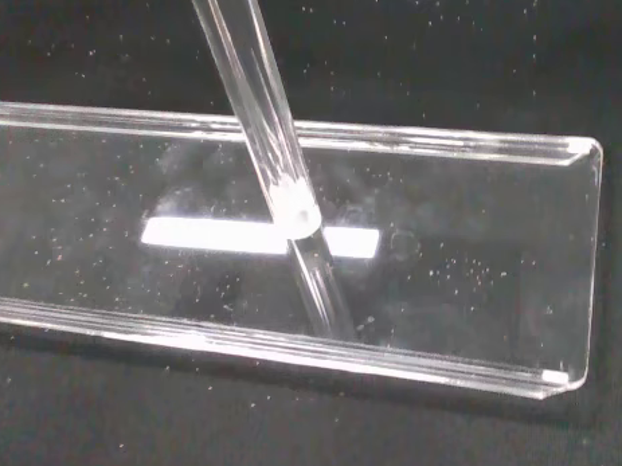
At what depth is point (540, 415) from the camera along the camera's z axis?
240 millimetres

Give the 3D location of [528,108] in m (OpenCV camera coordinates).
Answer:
(0.085, -0.049, 0.314)

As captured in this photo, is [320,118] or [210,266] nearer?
[210,266]

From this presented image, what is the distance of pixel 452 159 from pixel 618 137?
0.06 meters

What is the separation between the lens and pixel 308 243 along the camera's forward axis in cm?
29.1

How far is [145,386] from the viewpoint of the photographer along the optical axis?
0.27 m

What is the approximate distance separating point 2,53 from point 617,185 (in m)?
0.29

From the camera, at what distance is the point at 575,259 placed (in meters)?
0.27

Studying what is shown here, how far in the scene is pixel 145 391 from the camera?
0.27m

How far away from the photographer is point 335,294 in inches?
10.88

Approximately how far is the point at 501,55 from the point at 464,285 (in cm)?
11.6

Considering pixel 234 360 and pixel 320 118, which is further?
pixel 320 118

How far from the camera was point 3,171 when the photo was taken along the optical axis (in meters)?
0.34

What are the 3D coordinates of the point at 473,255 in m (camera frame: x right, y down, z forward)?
(0.055, 0.008, 0.275)

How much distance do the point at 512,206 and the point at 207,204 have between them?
0.371 feet

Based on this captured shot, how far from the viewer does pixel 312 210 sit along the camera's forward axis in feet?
0.96

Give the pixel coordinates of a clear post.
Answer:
(245,113)

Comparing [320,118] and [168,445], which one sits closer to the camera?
[168,445]
